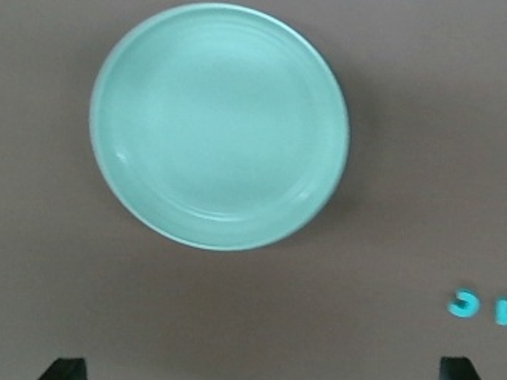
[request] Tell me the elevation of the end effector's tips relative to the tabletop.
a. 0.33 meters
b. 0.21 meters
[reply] a
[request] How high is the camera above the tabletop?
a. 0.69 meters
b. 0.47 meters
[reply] b
